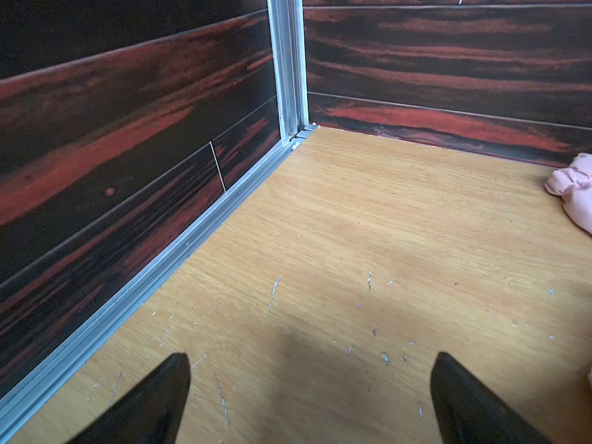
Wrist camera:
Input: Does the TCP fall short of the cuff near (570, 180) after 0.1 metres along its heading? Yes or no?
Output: Yes
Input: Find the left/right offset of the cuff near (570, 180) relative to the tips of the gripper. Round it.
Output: 0.29 metres right
